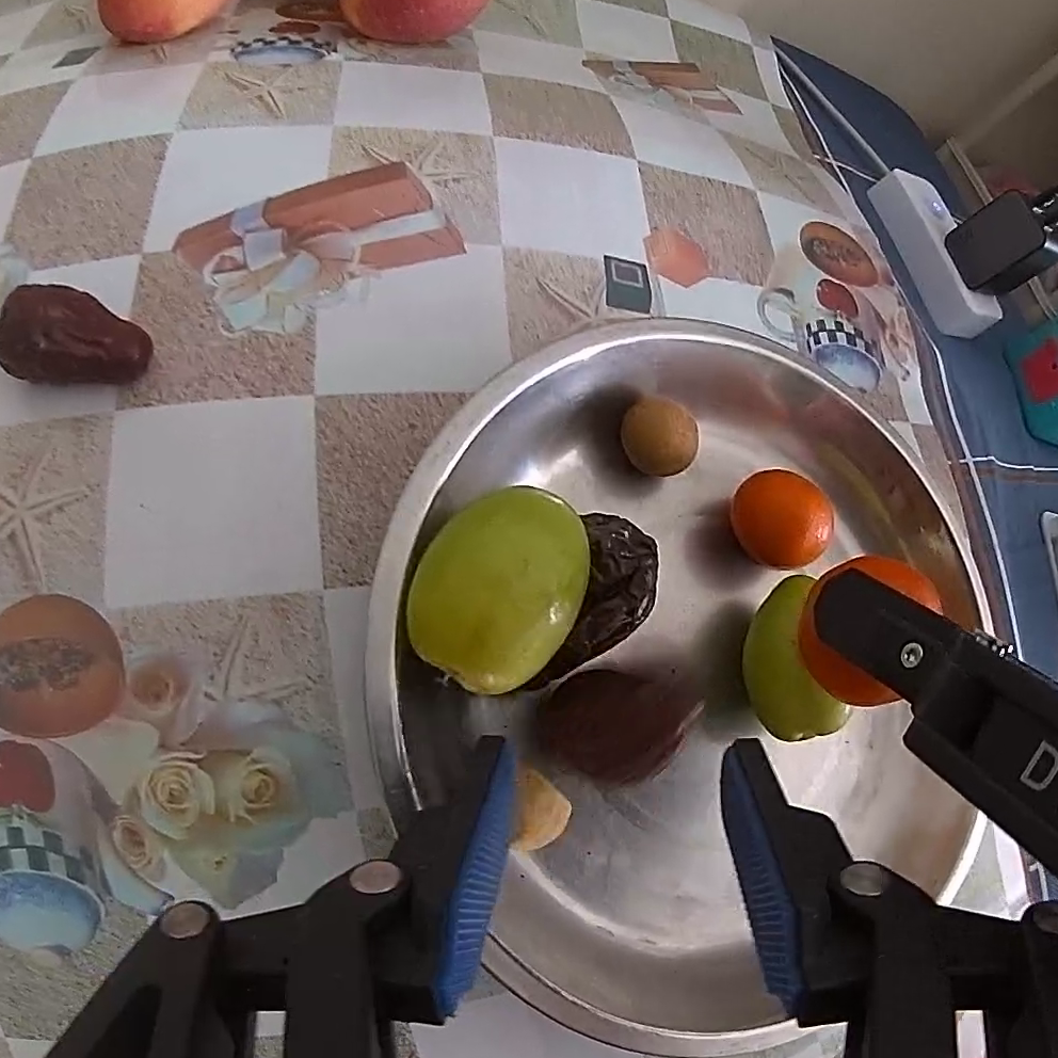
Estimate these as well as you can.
From the camera's viewpoint, should the small orange at column 782, row 516 be moved left or right to close the sideways gap to the dark wrinkled fruit at column 615, row 727? Return JSON.

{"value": "left"}

If the small orange at column 782, row 516 were shoved to the right across the picture, would it head toward the edge or the middle? Return JSON.

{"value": "the edge"}

